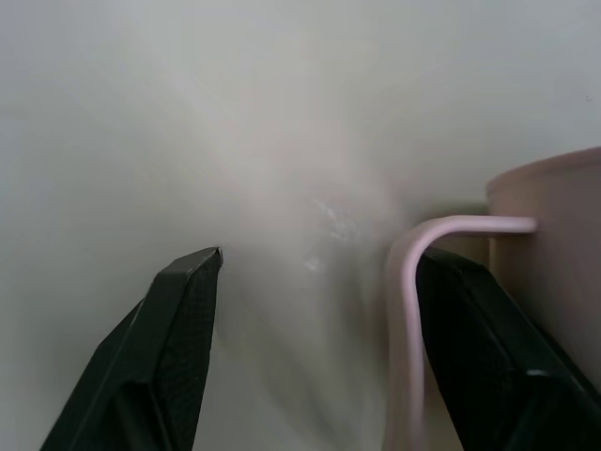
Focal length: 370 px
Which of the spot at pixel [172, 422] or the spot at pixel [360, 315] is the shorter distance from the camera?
The spot at pixel [172, 422].
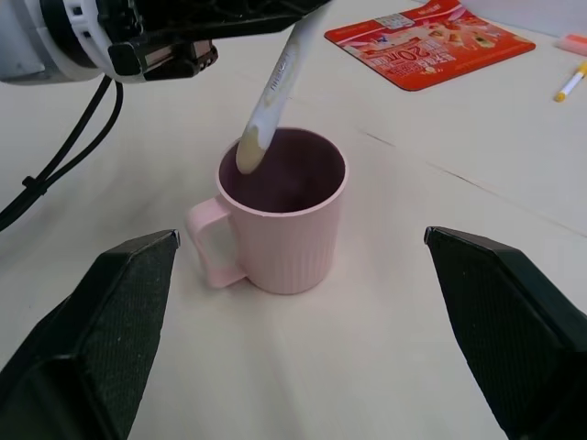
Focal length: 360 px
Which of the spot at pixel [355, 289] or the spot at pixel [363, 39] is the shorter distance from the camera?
The spot at pixel [355, 289].
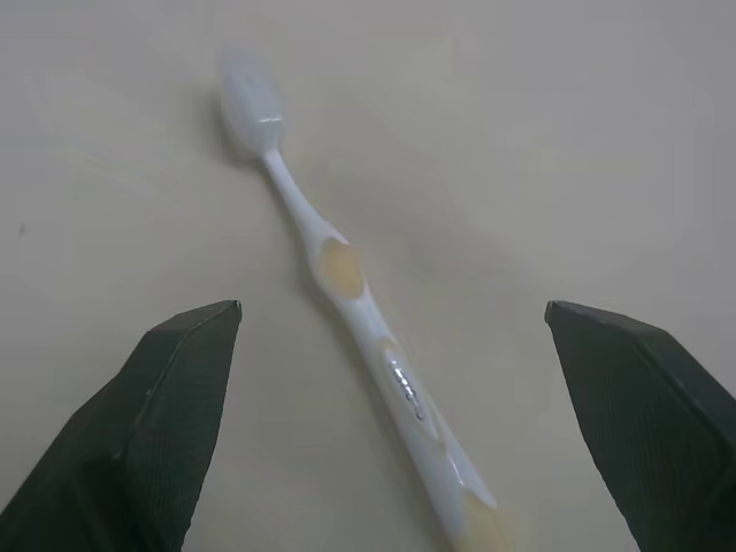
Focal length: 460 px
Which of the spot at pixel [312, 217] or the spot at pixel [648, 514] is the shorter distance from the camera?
The spot at pixel [648, 514].
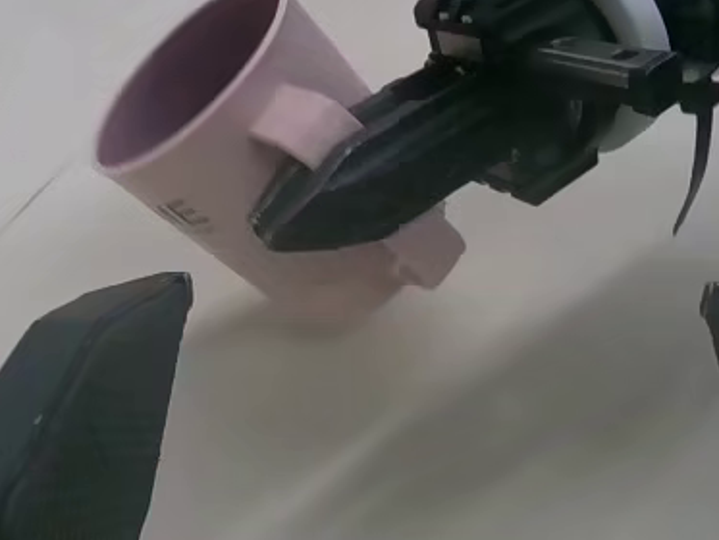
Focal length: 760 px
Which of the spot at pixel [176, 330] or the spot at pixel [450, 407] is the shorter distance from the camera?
The spot at pixel [176, 330].
